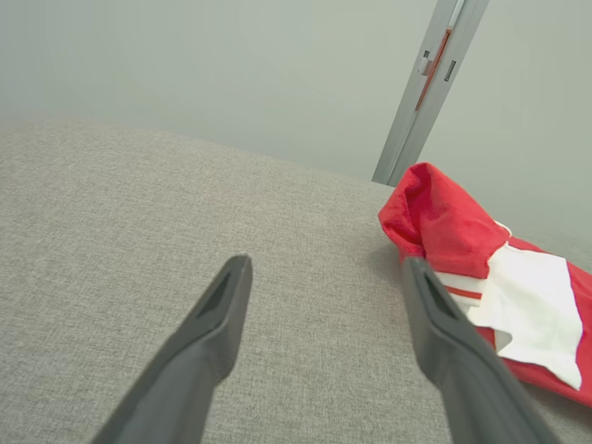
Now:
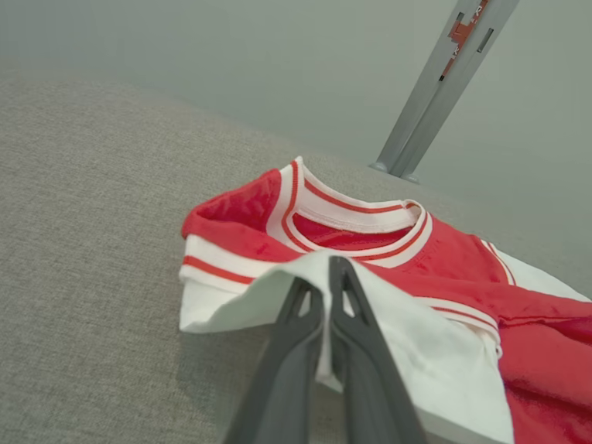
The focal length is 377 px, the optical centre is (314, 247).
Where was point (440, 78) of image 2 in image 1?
[416, 108]
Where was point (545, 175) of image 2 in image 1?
[522, 180]
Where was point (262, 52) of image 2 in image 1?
[265, 100]
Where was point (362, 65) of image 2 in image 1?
[349, 102]
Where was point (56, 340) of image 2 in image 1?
[158, 281]
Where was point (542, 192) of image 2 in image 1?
[522, 195]
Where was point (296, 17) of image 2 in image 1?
[291, 69]
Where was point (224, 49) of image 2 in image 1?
[232, 100]
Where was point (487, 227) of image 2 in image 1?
hidden
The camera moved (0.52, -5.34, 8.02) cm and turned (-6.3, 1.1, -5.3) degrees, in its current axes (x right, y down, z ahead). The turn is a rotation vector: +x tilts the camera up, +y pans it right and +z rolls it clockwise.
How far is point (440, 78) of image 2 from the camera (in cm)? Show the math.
In image 1: (416, 108)
Lens distortion: small
With the camera's turn undone = (416, 108) rotated by (6.3, -1.1, 5.3) degrees = (428, 70)
Disparity in x = 428 − 440 = -12 px
Pixels from centre = 428 − 314 = 114 px
Depth = (focal length × move right − pixels from centre × move ahead) / disparity = (377 × 0.52 − 114 × 8.02) / (-12) = (196.04 − 914.28) / (-12) = -718.24 / (-12) = 59.9 cm
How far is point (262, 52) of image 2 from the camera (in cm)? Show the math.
In image 1: (265, 100)
Lens distortion: small
With the camera's turn undone = (265, 100) rotated by (6.3, -1.1, 5.3) degrees = (271, 45)
Disparity in x = 271 − 262 = 9 px, too small to triangulate
Depth ≈ 59.5 cm
